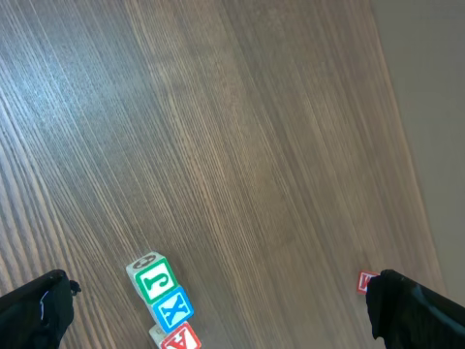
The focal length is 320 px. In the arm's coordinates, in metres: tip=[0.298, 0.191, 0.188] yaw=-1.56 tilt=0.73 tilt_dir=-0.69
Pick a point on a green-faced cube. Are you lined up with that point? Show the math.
Green-faced cube: at (150, 272)
Spot straight below the gripper: (106, 229)
Gap right in the picture ≈ 0.031 m
Gap up in the picture ≈ -0.033 m
Picture right, in the arm's axes = (cos(yaw), sin(yaw)) = (cos(-1.56), sin(-1.56)) = (0.011, -1.000)
Picture up, in the arm's axes = (-sin(yaw), cos(yaw)) = (1.000, 0.011)
Move = gap right × picture right + gap up × picture up = 0.031 × (0.011, -1.000) + (-0.033) × (1.000, 0.011) = (-0.033, -0.031) m
Goal = tip + move = (0.298, 0.191) + (-0.033, -0.031) = (0.265, 0.160) m
Length of the move = √((-0.033)² + (-0.031)²) = 0.045 m
Lined up (within 0.02 m)? 0.045 ≥ 0.02, so no
